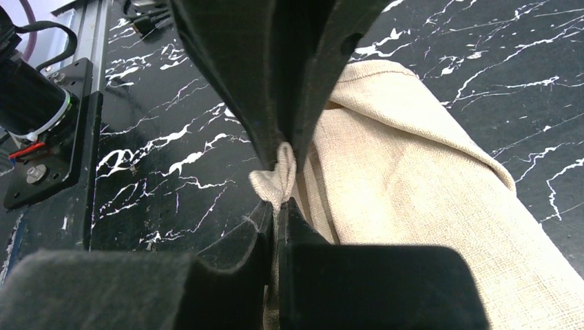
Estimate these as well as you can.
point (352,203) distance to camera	15.8 cm
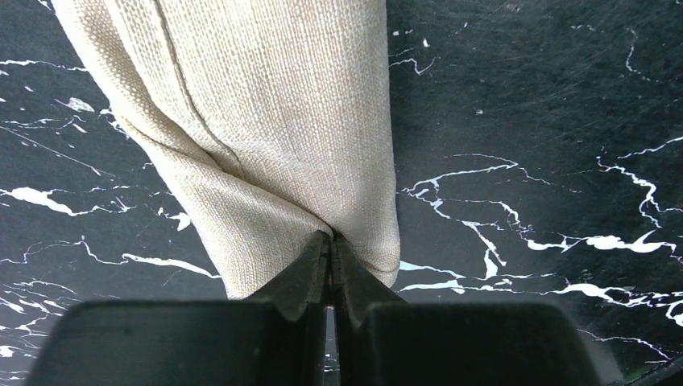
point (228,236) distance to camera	12.8 cm
